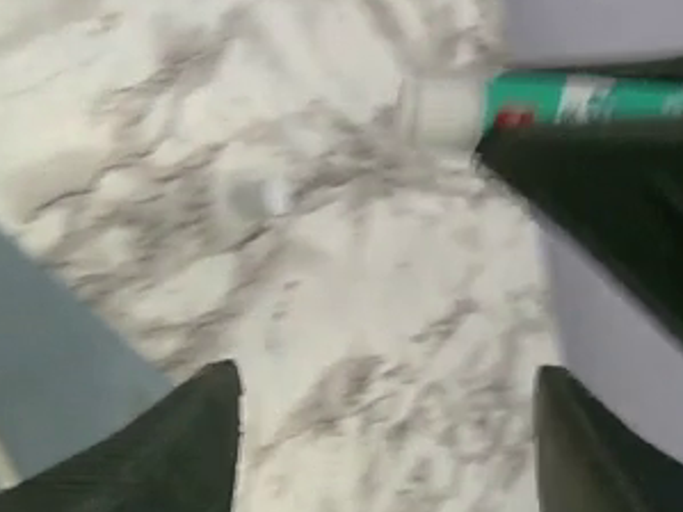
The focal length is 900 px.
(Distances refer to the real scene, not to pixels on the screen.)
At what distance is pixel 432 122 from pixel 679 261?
0.07 meters

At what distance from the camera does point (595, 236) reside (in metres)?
0.20

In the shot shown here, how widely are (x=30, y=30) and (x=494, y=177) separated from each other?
0.817 ft

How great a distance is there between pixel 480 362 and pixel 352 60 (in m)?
0.25

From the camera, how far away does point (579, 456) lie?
10.5cm

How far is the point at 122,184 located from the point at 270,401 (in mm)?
141

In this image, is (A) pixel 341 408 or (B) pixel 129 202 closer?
(B) pixel 129 202

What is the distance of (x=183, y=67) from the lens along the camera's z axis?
0.45 meters

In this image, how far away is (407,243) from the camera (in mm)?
611

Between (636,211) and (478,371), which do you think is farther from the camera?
(478,371)

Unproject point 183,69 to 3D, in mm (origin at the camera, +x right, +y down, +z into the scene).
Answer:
(-76, -91, 447)

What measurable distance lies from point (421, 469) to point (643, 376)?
0.33 m

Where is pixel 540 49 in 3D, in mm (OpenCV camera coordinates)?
(183, -190, 814)

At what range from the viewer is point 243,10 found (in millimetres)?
489

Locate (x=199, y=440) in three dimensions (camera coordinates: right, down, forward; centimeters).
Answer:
(-1.9, 2.5, 12.1)

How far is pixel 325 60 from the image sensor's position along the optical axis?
0.55 metres

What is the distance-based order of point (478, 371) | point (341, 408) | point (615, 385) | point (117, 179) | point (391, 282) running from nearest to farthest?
point (117, 179) → point (341, 408) → point (391, 282) → point (478, 371) → point (615, 385)

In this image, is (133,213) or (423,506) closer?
(133,213)

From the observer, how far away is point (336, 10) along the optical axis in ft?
1.85

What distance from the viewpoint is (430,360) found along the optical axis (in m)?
0.62

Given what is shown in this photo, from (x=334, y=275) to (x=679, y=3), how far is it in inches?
16.51

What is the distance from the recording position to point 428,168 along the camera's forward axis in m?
0.65

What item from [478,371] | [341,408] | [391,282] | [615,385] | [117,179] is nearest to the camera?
[117,179]
